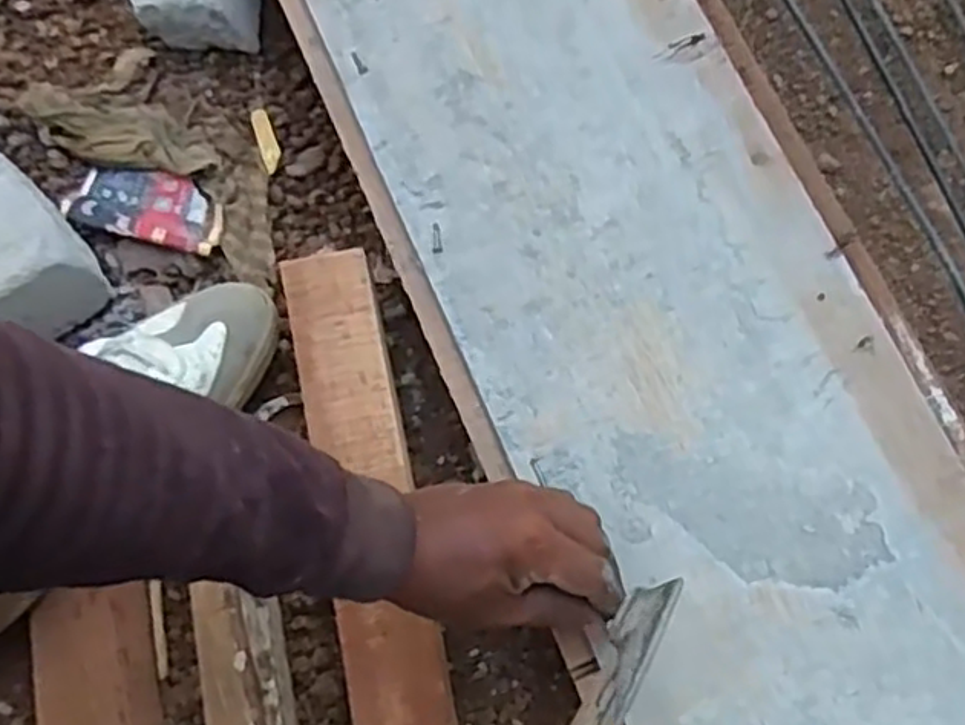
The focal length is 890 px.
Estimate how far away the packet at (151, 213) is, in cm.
66.5
